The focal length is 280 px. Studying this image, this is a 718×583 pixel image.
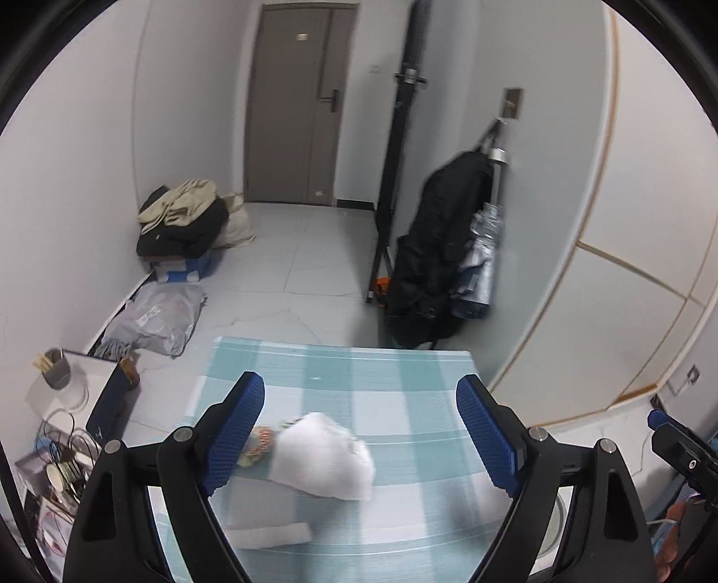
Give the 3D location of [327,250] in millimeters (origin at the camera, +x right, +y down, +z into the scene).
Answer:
(-181, -343, 1668)

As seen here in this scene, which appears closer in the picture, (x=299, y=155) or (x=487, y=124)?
(x=487, y=124)

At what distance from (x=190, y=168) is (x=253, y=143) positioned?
0.88 metres

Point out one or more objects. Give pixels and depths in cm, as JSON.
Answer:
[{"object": "small table", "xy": [404, 372], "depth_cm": 41.6}, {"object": "flat white paper", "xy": [269, 534], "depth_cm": 20.4}, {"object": "crumpled white tissue", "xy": [326, 455], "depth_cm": 28.6}, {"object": "colourful wrapper", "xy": [256, 442], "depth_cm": 28.6}]

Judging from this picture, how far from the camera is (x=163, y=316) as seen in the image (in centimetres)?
81.9

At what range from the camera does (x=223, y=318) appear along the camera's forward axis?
3.471 ft

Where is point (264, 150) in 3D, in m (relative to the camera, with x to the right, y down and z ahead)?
(-0.822, -1.374, 2.075)

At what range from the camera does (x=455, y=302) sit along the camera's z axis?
1.712ft

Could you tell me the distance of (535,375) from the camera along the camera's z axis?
49.2 cm

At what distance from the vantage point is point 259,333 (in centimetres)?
102.6

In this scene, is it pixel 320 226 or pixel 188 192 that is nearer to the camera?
pixel 188 192

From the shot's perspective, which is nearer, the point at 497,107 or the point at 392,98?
the point at 497,107

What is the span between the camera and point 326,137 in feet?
6.73

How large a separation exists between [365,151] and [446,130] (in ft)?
5.28

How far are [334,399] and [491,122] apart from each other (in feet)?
2.13

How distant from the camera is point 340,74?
5.586 ft

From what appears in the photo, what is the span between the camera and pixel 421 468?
293 millimetres

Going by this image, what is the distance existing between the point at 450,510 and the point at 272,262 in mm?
1433
